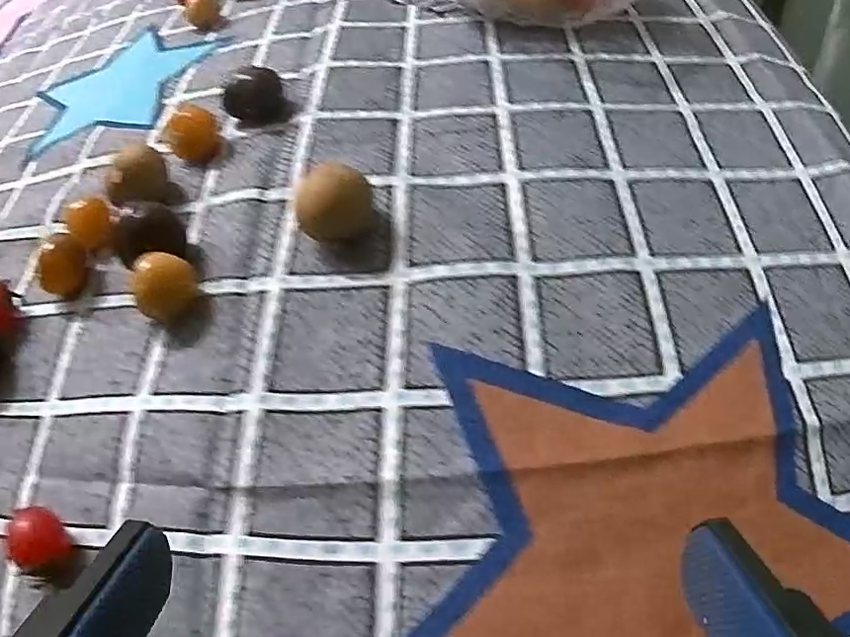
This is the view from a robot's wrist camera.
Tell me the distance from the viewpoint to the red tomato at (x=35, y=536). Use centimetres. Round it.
about 13 cm
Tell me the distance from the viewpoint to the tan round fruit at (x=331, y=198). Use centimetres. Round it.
about 18 cm
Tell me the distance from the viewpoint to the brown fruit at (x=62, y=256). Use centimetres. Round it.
about 19 cm
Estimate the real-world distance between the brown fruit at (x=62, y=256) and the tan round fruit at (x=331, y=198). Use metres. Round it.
about 0.10 m
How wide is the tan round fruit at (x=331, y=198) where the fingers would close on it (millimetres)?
about 25 mm
